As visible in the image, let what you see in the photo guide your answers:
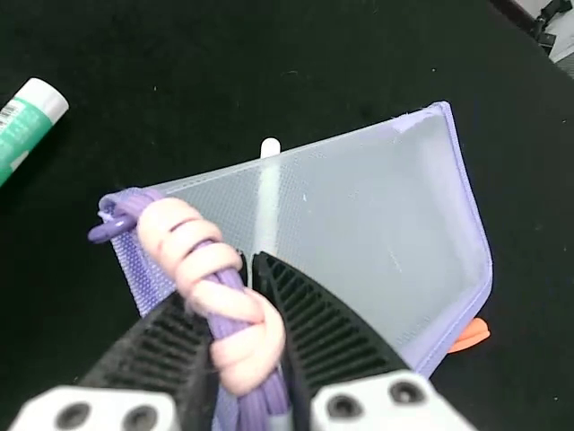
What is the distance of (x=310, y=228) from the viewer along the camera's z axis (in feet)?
0.729

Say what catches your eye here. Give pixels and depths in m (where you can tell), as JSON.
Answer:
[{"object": "white stick", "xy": [268, 193]}, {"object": "pouch", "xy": [377, 224], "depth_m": 0.243}]

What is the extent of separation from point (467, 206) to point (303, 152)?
125 millimetres

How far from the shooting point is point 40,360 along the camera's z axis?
17.7 centimetres

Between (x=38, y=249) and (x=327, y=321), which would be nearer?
(x=327, y=321)

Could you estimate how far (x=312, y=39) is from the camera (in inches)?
11.03

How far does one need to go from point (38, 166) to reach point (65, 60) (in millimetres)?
63

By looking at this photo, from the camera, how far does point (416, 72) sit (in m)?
0.303

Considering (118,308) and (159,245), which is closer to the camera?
(159,245)

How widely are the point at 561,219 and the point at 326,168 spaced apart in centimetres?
20.0

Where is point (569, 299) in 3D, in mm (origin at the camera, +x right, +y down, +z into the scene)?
(202, 62, 285)

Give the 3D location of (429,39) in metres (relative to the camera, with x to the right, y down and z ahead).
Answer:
(0.114, -0.134, 0.317)

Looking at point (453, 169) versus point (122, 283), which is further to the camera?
point (453, 169)

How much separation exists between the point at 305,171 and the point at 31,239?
0.460 ft

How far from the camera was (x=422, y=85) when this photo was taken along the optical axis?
30.0 centimetres

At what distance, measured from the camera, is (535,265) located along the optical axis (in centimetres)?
28.4

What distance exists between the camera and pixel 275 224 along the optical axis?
0.702 ft

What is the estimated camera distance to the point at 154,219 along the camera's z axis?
3.59 inches
